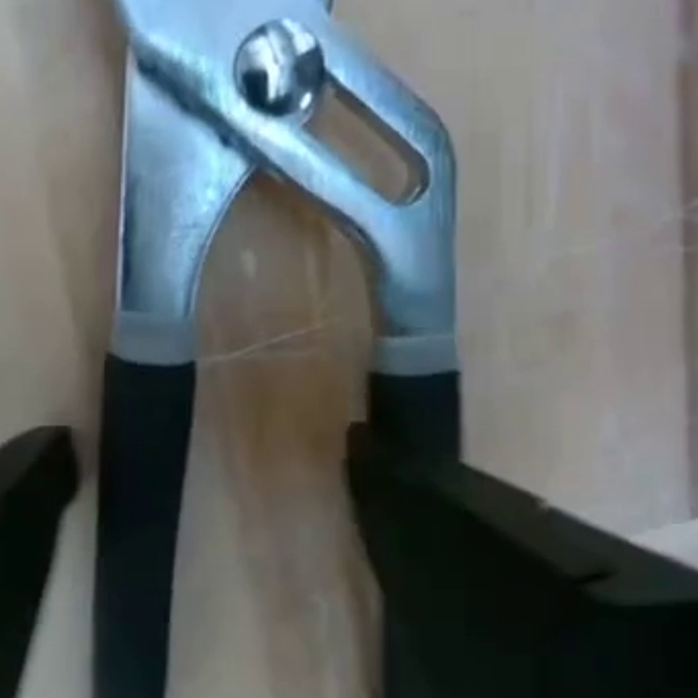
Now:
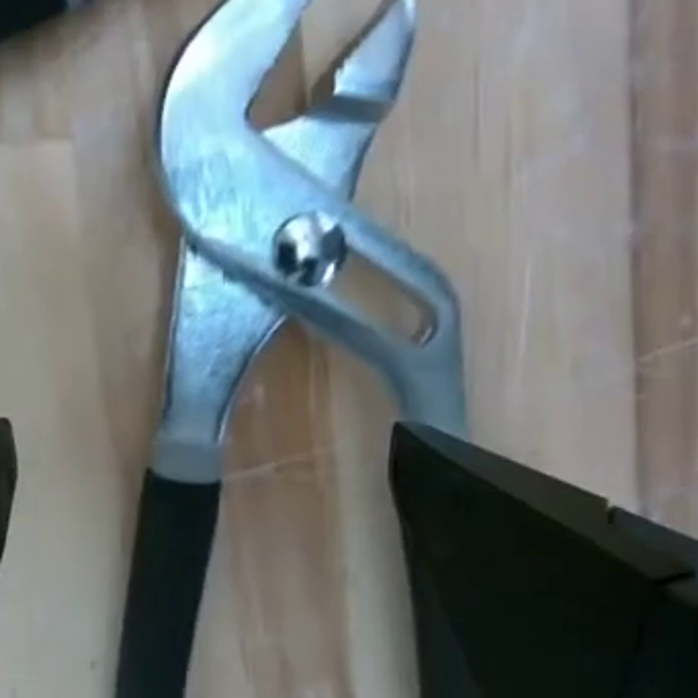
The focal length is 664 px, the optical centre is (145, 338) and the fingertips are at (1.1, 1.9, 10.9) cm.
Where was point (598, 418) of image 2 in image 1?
[639, 275]
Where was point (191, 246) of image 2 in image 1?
[141, 71]
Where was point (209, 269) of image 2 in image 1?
[163, 105]
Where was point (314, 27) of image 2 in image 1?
out of view
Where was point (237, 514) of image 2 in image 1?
[224, 399]
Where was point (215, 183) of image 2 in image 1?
out of view
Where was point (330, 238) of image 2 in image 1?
[306, 61]
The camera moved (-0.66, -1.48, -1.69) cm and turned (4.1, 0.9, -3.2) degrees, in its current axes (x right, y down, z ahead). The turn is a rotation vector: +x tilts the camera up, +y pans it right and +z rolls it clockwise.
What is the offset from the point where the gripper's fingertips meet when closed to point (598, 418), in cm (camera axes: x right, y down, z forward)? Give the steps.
Same point in image 1: (639, 275)
Lens distortion: small
With the camera's turn undone = (639, 275) rotated by (-4.1, -0.9, 3.2) degrees = (623, 350)
Disparity in y = 350 - 418 = -68 px
Pixels from centre = 350 - 338 = 12 px
Depth = (focal length * move down - pixels from centre * move ahead) / disparity = (664 * (-1.48) - 12 * (-1.69)) / (-68) = (-982.72 - (-20.28)) / (-68) = -962.44 / (-68) = 14.2 cm
Right of the camera = (x - centre x) * depth / focal length = (598 - 145) * 14.2 / 664 = 9.7 cm
Down from the camera = (y - centre y) * depth / focal length = (418 - 338) * 14.2 / 664 = 1.7 cm
From the fingertips = (right, down, depth) - fingertips = (9.7, 1.7, 14.2) - (1.1, 1.9, 10.9) = (8.6, -0.2, 3.3) cm
Would the fingertips close on that exact spot? no
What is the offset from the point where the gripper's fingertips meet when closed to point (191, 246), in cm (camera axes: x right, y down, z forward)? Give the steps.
Same point in image 1: (141, 71)
Lens distortion: small
With the camera's turn undone = (141, 71) rotated by (-4.1, -0.9, 3.2) degrees = (144, 125)
Disparity in y = 125 - 246 = -121 px
Pixels from centre = 125 - 338 = -213 px
Depth = (focal length * move down - pixels from centre * move ahead) / disparity = (664 * (-1.48) - (-213) * (-1.69)) / (-121) = (-982.72 - 359.97) / (-121) = -1342.69 / (-121) = 11.1 cm
Right of the camera = (x - centre x) * depth / focal length = (191 - 145) * 11.1 / 664 = 0.8 cm
Down from the camera = (y - centre y) * depth / focal length = (246 - 338) * 11.1 / 664 = -1.5 cm
From the fingertips = (right, down, depth) - fingertips = (0.8, -1.5, 11.1) - (1.1, 1.9, 10.9) = (-0.3, -3.4, 0.2) cm
Would the fingertips close on that exact spot? no
